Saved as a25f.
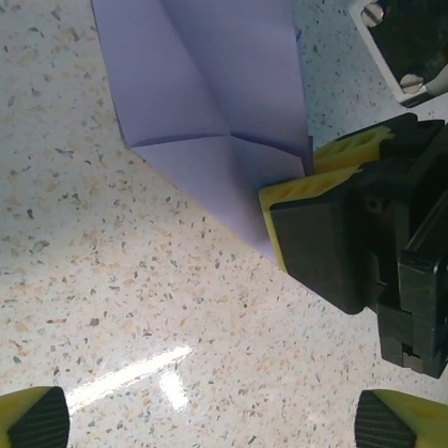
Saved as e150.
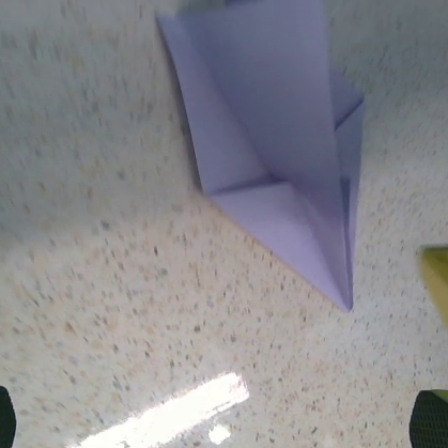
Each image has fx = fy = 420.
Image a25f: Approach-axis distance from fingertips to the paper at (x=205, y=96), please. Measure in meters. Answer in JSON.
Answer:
{"estimate_m": 0.132}
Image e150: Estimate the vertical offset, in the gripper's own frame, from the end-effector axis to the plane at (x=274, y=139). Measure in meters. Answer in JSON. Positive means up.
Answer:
{"up_m": 0.023}
